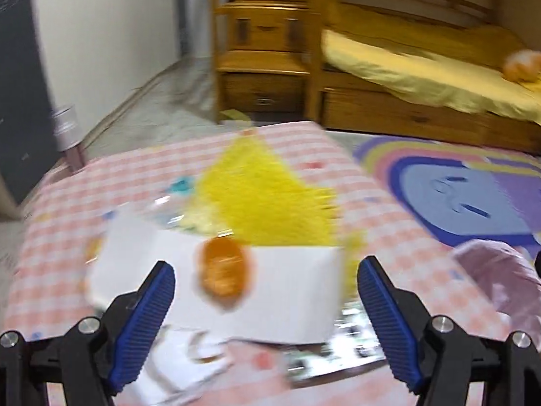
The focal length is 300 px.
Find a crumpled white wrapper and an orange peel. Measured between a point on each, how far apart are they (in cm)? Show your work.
Crumpled white wrapper: at (183, 369), depth ≈ 17.4 cm
Orange peel: at (224, 268), depth ≈ 21.4 cm
Difference across the image ≈ 6.9 cm
Depth difference = 21.4 − 17.4 = 4.0 cm
Straight-line distance = √(difference across the image² + depth difference²) = √(6.9² + 4.0²) = 8.0 cm
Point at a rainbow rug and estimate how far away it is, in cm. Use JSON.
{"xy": [486, 197], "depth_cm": 99.5}
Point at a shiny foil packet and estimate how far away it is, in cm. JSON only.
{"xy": [335, 344], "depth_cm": 18.8}
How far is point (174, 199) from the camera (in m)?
0.278
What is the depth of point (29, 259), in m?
0.248
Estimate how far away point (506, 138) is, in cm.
126.4
